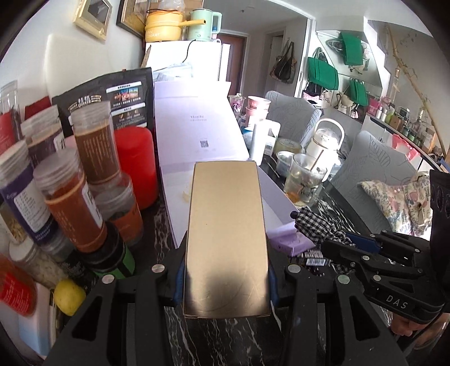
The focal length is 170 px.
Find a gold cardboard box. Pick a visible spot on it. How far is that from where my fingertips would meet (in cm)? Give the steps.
Where the fingertips would meet: at (223, 235), depth ~ 13.1 cm
Gold cardboard box: at (227, 261), depth ~ 8.4 cm
Forward = object depth - fingertip depth = 8.4 - 13.1 = -4.7 cm
Right of the fingertips ~ 0.2 cm
Down from the fingertips ~ 0.2 cm
Distance = sqrt(forward**2 + right**2 + down**2) = sqrt((-4.7)**2 + 0.2**2 + 0.2**2) = 4.7 cm
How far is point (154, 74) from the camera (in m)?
0.495
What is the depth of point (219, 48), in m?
0.781
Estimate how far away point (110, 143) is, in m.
0.185
